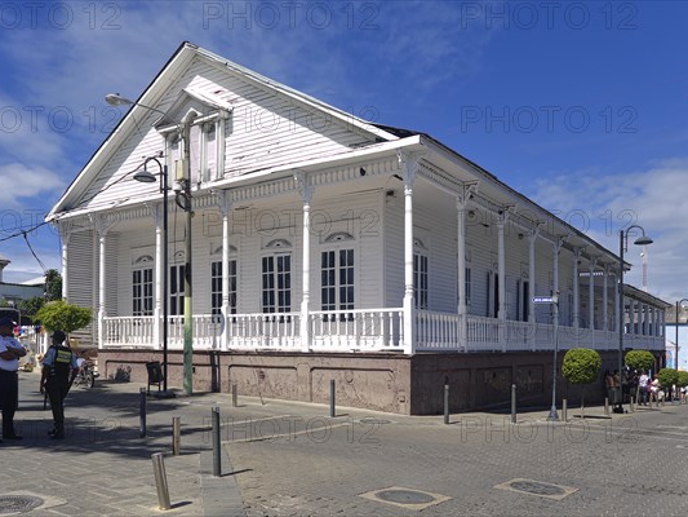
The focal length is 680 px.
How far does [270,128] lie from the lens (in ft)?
61.4

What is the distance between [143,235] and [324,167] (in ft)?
33.2

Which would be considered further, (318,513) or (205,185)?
(205,185)

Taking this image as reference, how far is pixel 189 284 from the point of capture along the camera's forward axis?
17.6 m

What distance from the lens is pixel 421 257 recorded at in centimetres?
2056

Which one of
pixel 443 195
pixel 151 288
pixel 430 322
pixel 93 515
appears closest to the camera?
pixel 93 515

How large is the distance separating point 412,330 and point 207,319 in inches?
269

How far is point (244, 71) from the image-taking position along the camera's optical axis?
19115 millimetres

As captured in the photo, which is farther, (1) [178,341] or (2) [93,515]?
(1) [178,341]

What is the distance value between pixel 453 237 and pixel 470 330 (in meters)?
5.14

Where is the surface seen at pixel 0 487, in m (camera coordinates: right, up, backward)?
(-3.80, -2.53, -7.48)

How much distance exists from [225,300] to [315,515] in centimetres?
1197

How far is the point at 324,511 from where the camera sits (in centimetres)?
697

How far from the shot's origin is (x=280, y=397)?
1692 centimetres

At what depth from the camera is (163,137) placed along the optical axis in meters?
21.6

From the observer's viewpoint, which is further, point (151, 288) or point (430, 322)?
point (151, 288)

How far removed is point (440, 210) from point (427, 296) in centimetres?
271

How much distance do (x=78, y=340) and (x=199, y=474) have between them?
1757 centimetres

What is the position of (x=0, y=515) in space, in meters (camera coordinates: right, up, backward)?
(-3.26, -2.44, -6.43)

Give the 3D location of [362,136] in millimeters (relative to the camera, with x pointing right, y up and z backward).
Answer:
(437, 2956, -16576)

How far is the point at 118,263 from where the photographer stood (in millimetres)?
25323

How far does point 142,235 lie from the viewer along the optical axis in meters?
24.5

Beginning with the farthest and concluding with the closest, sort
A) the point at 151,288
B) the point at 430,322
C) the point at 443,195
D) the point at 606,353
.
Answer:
the point at 606,353
the point at 151,288
the point at 443,195
the point at 430,322
